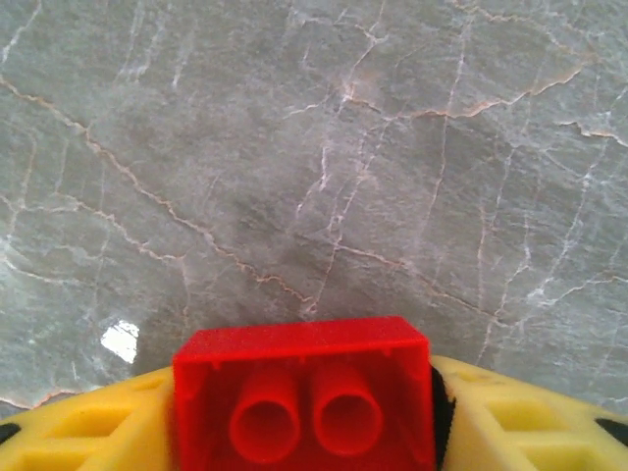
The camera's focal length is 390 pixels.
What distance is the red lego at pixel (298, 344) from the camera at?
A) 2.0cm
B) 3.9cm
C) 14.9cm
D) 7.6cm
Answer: D) 7.6cm
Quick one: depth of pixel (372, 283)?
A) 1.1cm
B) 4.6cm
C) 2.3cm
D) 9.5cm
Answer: D) 9.5cm
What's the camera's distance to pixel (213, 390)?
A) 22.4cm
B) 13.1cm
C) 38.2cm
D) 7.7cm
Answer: D) 7.7cm
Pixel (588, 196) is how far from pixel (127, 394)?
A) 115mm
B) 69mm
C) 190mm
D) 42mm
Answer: A) 115mm
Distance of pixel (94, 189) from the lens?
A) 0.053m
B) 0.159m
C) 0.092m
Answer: C) 0.092m
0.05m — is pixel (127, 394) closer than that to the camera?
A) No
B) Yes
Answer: A) No
